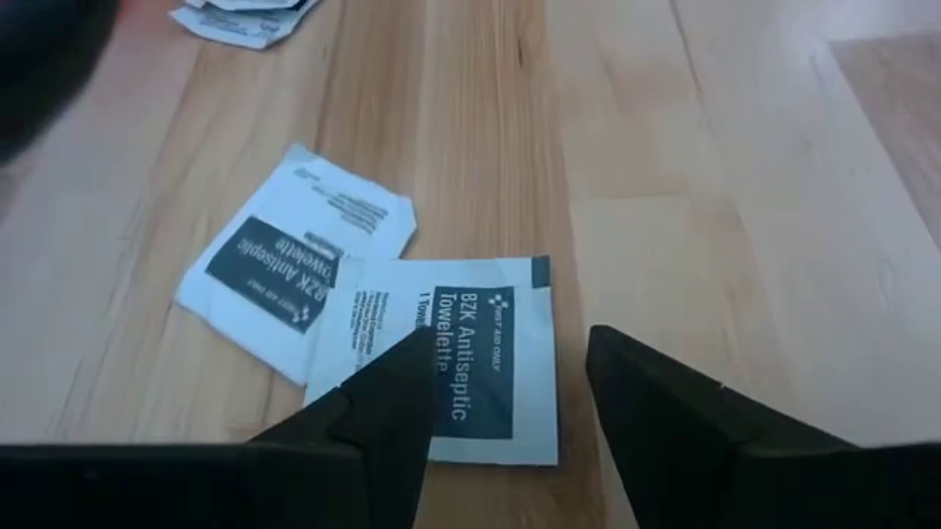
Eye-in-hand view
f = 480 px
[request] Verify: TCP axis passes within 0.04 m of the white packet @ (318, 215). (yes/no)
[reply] No
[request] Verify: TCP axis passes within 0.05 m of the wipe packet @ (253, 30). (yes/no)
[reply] No
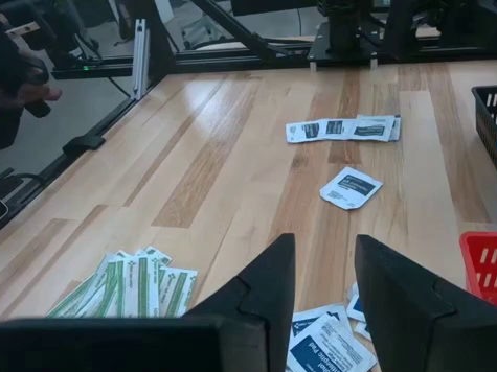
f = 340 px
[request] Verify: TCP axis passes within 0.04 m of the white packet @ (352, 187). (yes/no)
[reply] No
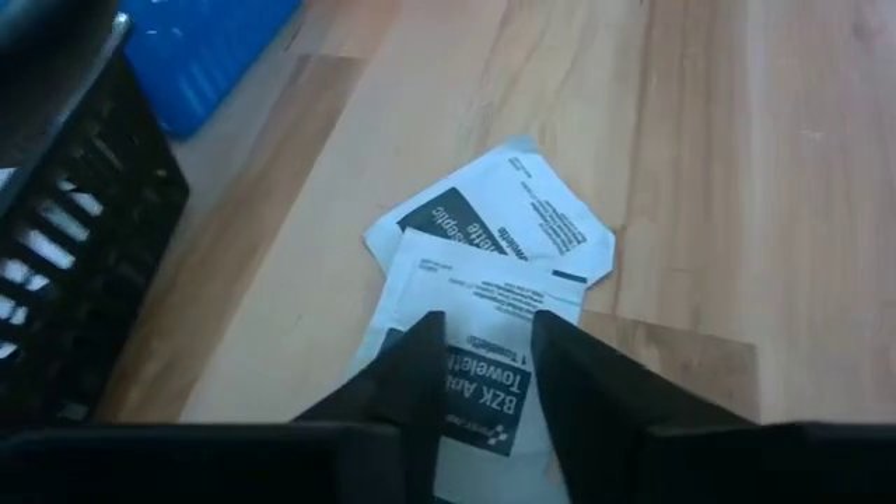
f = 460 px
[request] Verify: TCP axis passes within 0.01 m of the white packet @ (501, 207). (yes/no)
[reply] No
